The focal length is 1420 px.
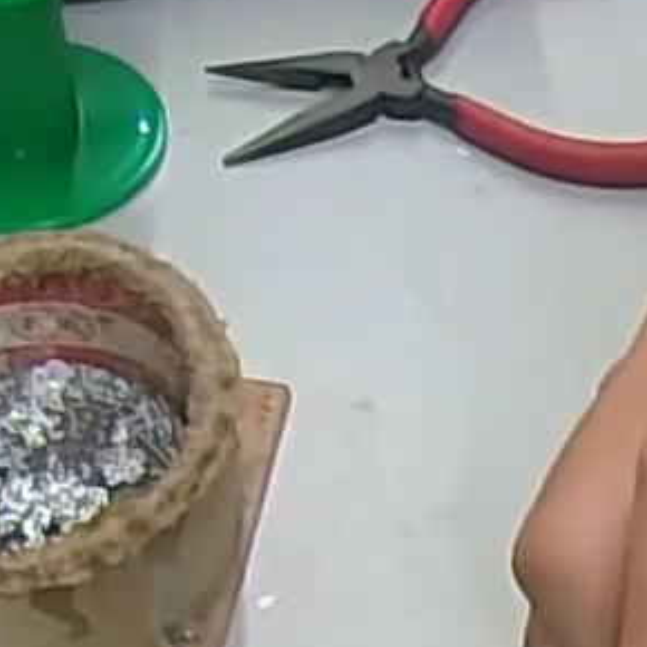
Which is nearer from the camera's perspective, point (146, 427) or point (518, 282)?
point (146, 427)

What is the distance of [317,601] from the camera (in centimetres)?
28.1

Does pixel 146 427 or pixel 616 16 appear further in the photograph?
pixel 616 16

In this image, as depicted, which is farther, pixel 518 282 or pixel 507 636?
pixel 518 282

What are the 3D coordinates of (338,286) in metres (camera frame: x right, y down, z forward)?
(0.003, -0.009, 0.340)

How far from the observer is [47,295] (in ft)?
0.975

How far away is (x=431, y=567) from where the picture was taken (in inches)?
11.27

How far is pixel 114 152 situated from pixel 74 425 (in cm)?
8.9

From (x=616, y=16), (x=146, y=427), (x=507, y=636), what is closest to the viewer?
(x=507, y=636)

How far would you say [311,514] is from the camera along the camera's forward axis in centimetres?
29.4

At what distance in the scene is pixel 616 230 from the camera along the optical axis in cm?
34.9

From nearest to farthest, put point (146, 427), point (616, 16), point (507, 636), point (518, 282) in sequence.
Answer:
point (507, 636), point (146, 427), point (518, 282), point (616, 16)

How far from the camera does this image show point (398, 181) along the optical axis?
1.180 feet

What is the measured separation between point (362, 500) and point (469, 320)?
0.060 m

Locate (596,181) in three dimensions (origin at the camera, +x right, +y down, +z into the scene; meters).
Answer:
(0.068, -0.035, 0.358)

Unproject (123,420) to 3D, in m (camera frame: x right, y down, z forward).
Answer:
(-0.043, 0.021, 0.306)

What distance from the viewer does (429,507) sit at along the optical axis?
0.972ft

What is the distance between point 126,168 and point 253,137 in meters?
0.034

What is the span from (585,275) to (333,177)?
6.9 cm

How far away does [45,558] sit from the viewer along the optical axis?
238 mm

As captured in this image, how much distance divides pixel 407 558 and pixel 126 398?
0.235 ft

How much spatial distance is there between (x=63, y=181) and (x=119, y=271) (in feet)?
0.275

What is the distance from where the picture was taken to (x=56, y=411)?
306mm
